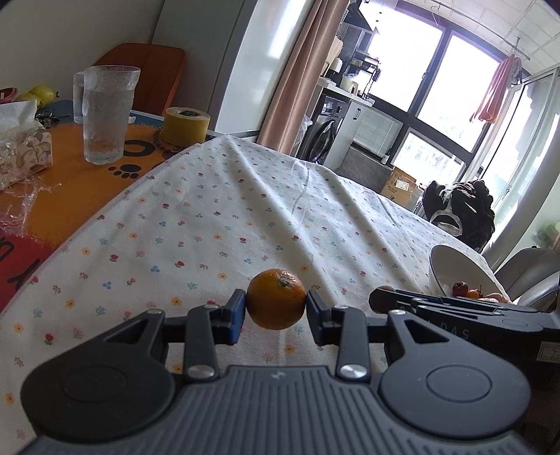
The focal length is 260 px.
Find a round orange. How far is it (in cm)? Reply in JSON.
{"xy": [275, 302], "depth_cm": 13.4}
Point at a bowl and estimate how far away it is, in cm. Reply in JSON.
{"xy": [450, 266], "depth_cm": 34.0}
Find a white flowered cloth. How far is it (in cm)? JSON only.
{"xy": [232, 209], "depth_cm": 29.4}
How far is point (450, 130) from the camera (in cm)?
212.6
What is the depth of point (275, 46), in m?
0.852
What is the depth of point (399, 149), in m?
2.523
